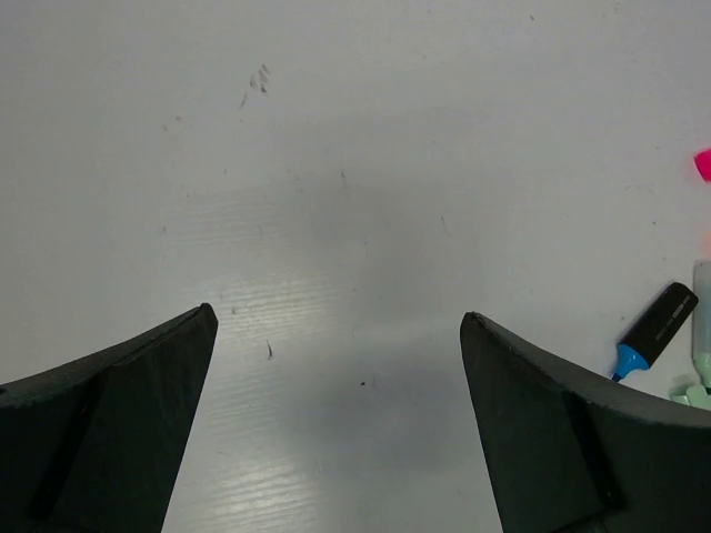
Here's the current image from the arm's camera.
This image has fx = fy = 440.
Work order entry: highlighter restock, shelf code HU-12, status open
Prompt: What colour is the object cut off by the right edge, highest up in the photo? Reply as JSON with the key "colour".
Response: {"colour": "pink"}

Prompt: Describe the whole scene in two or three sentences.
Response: A pale, scuffed flat surface fills most of the view, with two dark gripper fingers reaching in from the bottom corners. A few marker-like items lie along the right side, some of them cut off by the edge of the photo. The area between the gripper fingers holds no objects.

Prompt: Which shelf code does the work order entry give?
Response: Shelf code HU-12

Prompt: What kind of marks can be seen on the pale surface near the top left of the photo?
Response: There are a few small, dark scuffs or smudges.

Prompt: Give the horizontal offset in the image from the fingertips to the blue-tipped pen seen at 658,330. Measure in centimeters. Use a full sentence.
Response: Laterally, the blue-tipped pen seen at 658,330 lies away from the gripper tips by 23.9cm right.

